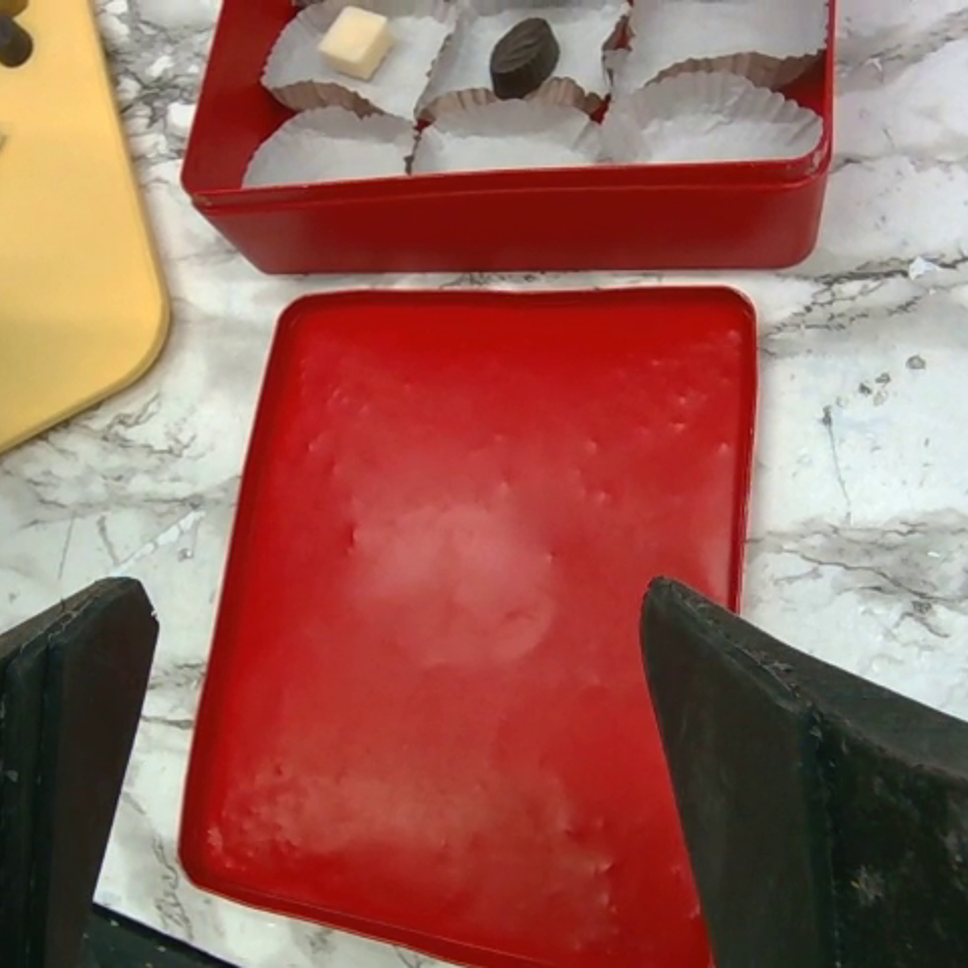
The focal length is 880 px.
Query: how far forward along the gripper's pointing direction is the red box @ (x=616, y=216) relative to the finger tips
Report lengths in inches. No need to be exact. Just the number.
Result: 8
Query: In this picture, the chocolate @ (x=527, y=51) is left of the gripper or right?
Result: right
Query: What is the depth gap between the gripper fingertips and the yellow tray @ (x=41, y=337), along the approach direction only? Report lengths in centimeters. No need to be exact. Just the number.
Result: 27
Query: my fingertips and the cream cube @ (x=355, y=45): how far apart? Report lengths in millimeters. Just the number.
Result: 342
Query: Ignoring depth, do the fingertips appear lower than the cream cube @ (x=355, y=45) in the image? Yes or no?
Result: Yes
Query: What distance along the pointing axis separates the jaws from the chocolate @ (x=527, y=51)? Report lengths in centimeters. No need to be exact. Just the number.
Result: 31
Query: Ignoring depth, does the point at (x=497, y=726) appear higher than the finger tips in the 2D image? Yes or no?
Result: No
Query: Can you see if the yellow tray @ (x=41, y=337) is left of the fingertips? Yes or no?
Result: Yes
